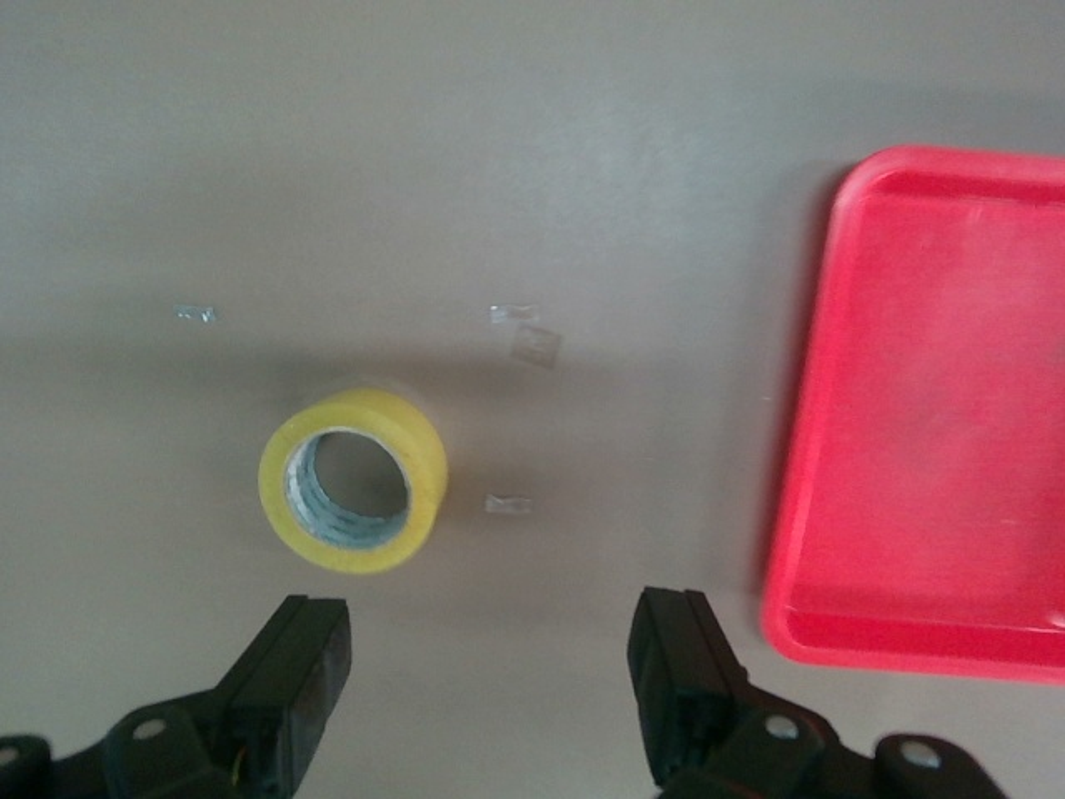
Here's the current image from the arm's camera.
From the gripper camera's point of view, where exactly is the tape? Please answer with x, y, z in meters using the axes x right, y down, z forward.
Answer: (-0.123, 0.087, 0.406)
